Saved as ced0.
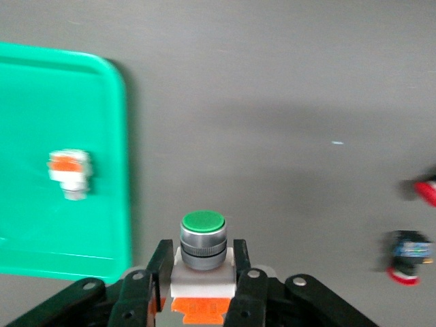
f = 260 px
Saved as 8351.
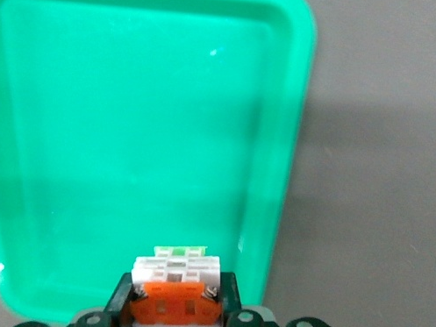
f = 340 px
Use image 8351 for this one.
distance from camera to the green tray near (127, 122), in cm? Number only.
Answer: 29.1
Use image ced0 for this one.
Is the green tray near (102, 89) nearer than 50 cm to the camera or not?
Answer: yes
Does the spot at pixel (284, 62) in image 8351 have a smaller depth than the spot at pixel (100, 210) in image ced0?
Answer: yes
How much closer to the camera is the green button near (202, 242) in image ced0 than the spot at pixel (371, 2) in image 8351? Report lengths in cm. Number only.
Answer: 11.8
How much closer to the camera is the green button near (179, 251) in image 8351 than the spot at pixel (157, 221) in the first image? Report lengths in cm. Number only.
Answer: 23.9
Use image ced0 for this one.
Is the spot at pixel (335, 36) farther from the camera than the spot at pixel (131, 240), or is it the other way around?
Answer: spot at pixel (131, 240)
